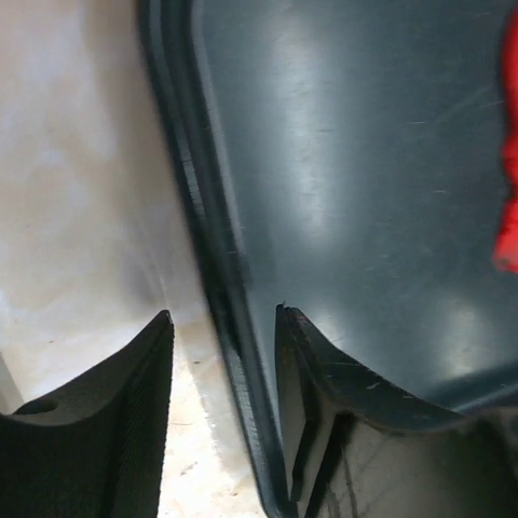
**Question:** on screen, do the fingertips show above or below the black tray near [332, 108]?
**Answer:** The fingertips appear below the black tray near [332, 108] in the photo.

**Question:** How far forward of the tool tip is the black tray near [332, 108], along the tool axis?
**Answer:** 45 mm or so.

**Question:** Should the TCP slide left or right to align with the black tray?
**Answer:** Right!

